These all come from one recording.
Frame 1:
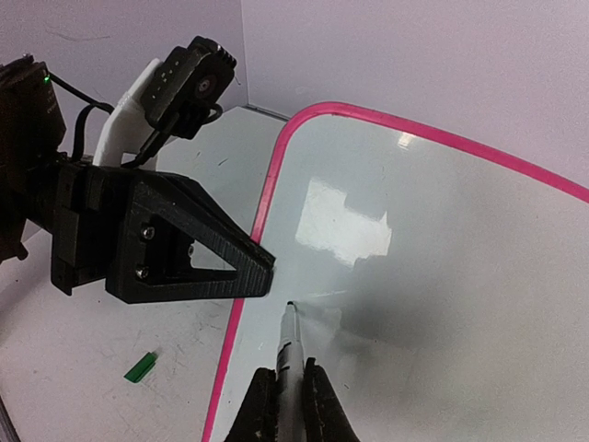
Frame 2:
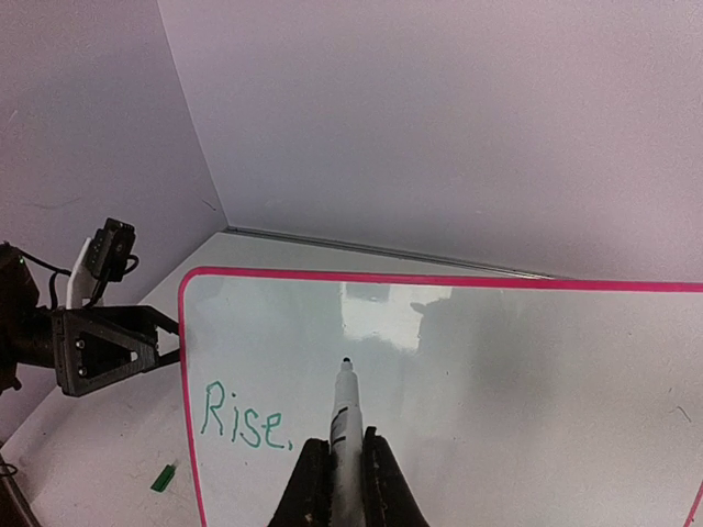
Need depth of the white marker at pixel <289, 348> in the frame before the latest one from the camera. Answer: approx. 10.0 centimeters
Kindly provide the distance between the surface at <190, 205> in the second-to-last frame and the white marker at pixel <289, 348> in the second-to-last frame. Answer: approx. 7.9 centimeters
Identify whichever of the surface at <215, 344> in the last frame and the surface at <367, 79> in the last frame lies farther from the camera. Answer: the surface at <367, 79> in the last frame
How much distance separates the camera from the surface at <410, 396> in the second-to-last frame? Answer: approx. 12.0 centimeters
